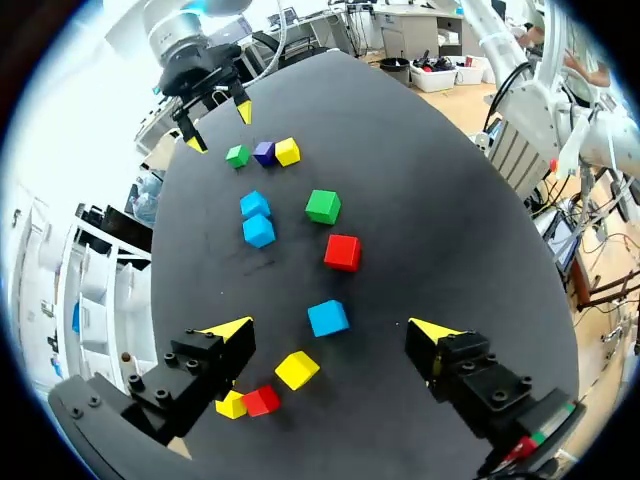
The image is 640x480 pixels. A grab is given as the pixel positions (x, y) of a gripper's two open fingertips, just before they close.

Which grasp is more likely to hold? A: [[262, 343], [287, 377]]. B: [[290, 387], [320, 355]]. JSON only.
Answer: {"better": "B", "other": "finger_hits_object"}

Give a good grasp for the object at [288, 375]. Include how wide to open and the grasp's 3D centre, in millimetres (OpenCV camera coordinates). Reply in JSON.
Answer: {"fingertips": [[285, 352], [318, 385]], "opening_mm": 54, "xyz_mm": [-31, 138, 203]}

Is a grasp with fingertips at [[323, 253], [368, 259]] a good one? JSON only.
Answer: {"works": true}

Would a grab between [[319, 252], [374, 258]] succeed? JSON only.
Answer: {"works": true}

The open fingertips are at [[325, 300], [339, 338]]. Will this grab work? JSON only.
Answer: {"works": true}

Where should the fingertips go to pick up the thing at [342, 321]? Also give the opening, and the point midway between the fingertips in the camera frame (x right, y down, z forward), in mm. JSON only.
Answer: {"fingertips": [[309, 326], [355, 310]], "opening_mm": 54, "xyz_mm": [3, 79, 215]}

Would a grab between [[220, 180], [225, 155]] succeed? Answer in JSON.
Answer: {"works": false, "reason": "misses"}

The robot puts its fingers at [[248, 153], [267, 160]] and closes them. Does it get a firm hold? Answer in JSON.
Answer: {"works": false, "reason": "finger_hits_object"}

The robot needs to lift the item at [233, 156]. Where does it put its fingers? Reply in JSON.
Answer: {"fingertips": [[236, 173], [248, 144]]}

